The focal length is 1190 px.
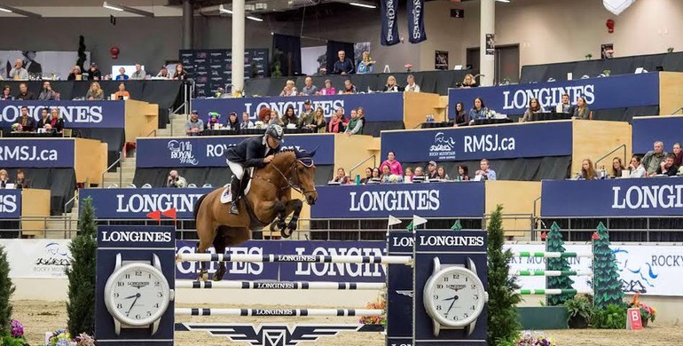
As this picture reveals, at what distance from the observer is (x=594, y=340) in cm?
1627

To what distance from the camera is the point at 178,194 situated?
29203 mm

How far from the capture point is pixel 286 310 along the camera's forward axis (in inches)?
486

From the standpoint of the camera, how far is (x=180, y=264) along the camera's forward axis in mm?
26734

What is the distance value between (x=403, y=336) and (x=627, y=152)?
16.3 meters

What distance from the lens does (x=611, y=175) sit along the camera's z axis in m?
24.5

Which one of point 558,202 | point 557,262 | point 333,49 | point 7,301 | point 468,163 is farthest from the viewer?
point 333,49

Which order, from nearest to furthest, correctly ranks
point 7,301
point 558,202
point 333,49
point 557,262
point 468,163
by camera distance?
1. point 7,301
2. point 557,262
3. point 558,202
4. point 468,163
5. point 333,49

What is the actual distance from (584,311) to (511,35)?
915 inches

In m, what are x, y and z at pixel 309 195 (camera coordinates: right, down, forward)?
(-0.45, 0.31, 16.47)

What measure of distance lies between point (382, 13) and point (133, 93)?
8.30 meters

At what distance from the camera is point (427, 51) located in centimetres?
4169

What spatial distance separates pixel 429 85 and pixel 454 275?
909 inches

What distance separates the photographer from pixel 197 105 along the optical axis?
117ft

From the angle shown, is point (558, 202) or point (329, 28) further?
point (329, 28)

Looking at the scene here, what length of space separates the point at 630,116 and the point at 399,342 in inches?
687

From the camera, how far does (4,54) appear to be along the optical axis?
47.1 metres

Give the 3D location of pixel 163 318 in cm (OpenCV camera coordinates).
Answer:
(-173, 141, 1164)

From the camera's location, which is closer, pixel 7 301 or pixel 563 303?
pixel 7 301

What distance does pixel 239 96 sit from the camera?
35906mm

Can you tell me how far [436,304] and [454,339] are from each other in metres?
0.41

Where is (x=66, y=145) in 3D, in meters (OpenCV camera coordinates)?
(-7.74, -0.79, 33.66)

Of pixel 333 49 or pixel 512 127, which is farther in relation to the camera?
pixel 333 49
